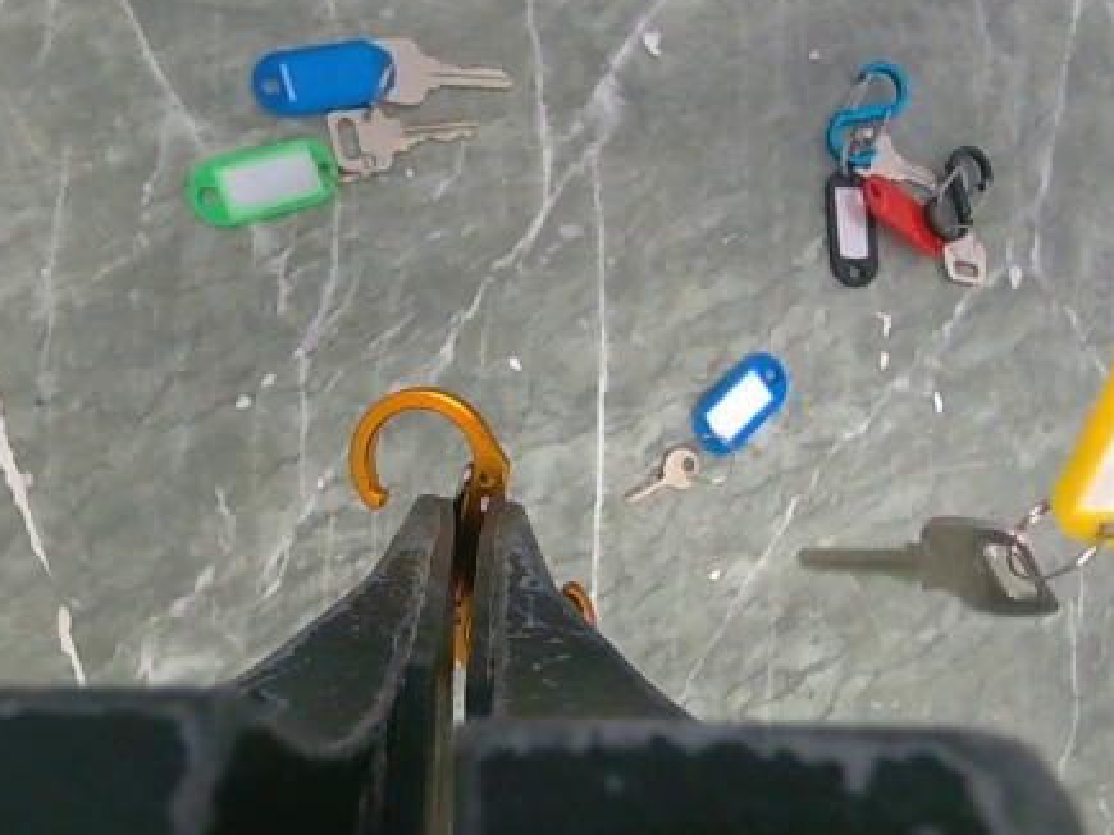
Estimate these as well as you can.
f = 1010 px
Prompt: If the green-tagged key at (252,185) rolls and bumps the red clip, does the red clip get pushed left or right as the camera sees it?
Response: right

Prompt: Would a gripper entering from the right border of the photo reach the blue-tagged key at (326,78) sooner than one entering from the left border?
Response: no

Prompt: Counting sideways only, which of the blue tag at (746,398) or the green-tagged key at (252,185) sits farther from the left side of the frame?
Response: the blue tag

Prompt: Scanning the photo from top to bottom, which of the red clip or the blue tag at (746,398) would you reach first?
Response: the red clip

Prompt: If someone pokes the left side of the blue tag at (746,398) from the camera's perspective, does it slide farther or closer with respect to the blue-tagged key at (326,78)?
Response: farther

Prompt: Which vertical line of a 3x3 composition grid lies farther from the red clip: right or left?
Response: left

